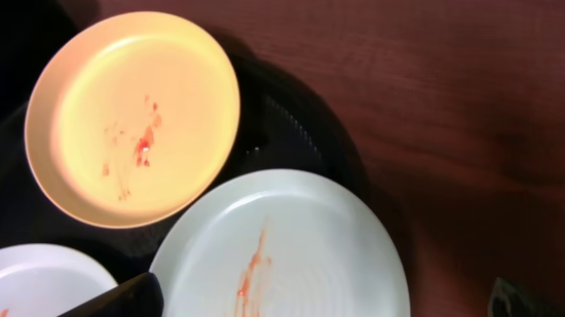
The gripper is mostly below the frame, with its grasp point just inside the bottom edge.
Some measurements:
end effector lateral offset to the plate at 303,236	14 millimeters to the left
forward reach from the jaw tips to the plate at 303,236	130 millimeters
